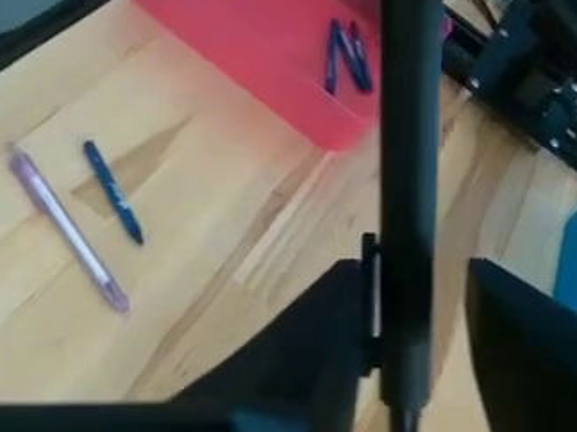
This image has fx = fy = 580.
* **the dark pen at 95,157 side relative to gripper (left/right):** left
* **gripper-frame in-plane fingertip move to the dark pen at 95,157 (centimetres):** 21 to the left, 7 down
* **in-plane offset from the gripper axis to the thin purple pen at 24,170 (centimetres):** 25 to the left, 7 down
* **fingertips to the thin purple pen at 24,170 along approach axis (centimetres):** 28
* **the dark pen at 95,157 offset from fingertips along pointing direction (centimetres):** 30
